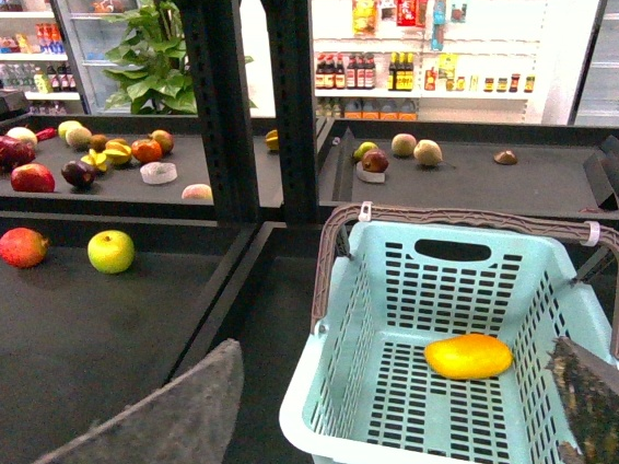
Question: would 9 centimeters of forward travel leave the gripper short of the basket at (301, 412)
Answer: yes

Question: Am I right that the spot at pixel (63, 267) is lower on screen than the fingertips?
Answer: no

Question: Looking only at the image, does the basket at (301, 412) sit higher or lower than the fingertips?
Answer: lower

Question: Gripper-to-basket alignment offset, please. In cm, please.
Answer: left 4.8 / down 21.7

